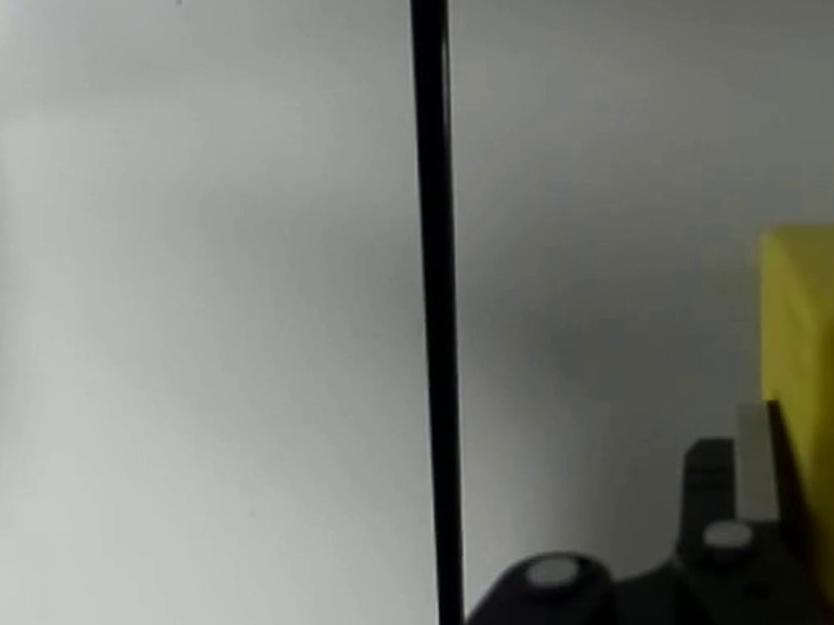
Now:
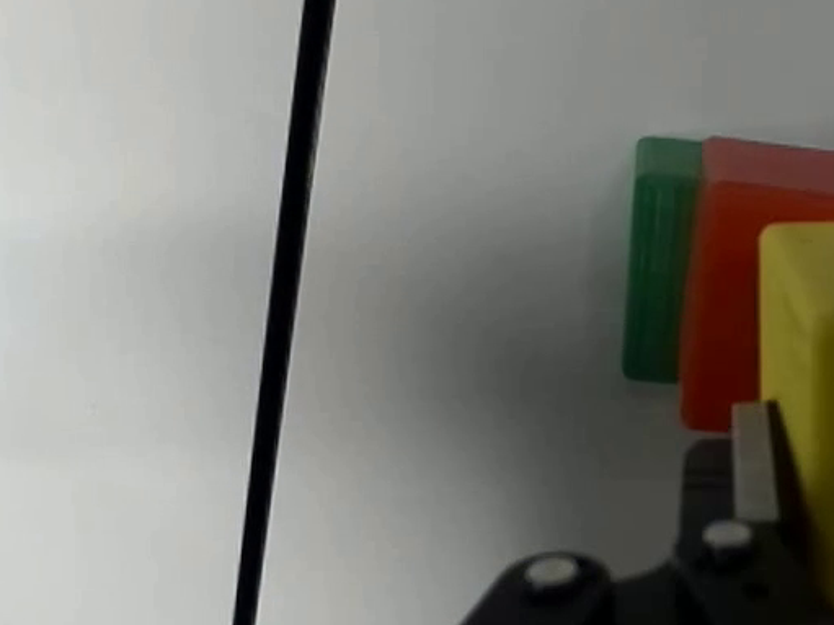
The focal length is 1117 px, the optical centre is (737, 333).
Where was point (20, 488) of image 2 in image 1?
[104, 150]
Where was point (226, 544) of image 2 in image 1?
[395, 200]
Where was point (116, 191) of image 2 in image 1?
out of view
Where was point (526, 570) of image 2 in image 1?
on the gripper
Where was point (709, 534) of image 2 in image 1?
on the gripper
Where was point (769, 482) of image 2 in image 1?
on the gripper
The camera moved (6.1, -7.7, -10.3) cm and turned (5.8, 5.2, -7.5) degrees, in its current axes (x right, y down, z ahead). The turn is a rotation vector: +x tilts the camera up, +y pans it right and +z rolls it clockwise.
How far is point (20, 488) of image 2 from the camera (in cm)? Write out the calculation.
Same point in image 1: (104, 150)
Lens distortion: small
With the camera's turn undone = (104, 150) rotated by (-5.8, -5.2, 7.5) degrees = (-2, 167)
Shift in y = 167 - 488 = -321 px
Pixels from centre = 167 - 333 = -166 px
Depth = (focal length * move down - pixels from centre * move ahead) / shift = (1117 * (-7.7) - (-166) * (-10.3)) / (-321) = (-8600.9 - 1709.8) / (-321) = -10310.7 / (-321) = 32.1 cm
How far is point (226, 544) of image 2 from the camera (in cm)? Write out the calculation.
Same point in image 1: (395, 200)
Lens distortion: small
With the camera's turn undone = (395, 200) rotated by (-5.8, -5.2, 7.5) degrees = (298, 260)
Shift in y = 260 - 544 = -284 px
Pixels from centre = 260 - 333 = -73 px
Depth = (focal length * move down - pixels from centre * move ahead) / shift = (1117 * (-7.7) - (-73) * (-10.3)) / (-284) = (-8600.9 - 751.9) / (-284) = -9352.8 / (-284) = 32.9 cm
